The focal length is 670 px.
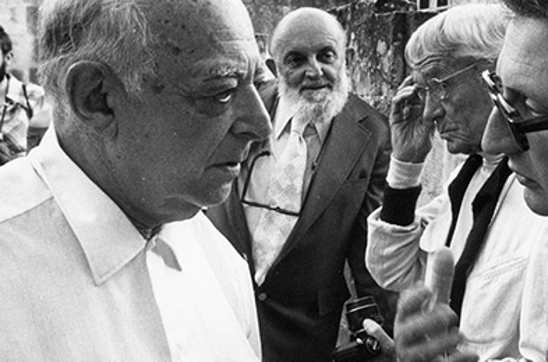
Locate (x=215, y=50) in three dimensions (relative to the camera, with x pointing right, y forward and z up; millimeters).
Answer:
(-121, 1407, 273)

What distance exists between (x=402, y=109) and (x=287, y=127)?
92cm

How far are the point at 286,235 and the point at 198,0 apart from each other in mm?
1851

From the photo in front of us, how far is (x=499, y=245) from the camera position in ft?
6.31

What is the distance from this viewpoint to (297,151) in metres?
3.25

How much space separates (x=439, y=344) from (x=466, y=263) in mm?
810

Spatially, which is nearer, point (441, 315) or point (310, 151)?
point (441, 315)

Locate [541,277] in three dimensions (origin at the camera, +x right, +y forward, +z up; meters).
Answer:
(0.68, 1.66, -0.25)

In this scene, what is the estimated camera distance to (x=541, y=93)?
3.88 feet

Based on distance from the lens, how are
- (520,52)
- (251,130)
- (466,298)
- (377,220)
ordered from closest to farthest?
(520,52), (251,130), (466,298), (377,220)

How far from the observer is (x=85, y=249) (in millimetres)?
1388

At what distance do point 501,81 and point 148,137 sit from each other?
728 millimetres

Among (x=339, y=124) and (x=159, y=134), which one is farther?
(x=339, y=124)

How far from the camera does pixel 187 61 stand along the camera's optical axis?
1.39m

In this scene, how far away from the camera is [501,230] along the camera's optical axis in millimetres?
1949

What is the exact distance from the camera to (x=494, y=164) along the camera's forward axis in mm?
2108

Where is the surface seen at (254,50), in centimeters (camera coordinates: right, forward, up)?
(-4, 150, 29)

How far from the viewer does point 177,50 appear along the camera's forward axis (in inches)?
54.3

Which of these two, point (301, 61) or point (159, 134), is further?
point (301, 61)

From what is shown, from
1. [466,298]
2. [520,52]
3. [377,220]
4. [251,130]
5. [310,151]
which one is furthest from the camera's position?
[310,151]

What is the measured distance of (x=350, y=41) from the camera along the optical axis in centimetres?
414

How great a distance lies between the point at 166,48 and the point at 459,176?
48.5 inches

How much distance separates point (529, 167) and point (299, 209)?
1.90 metres
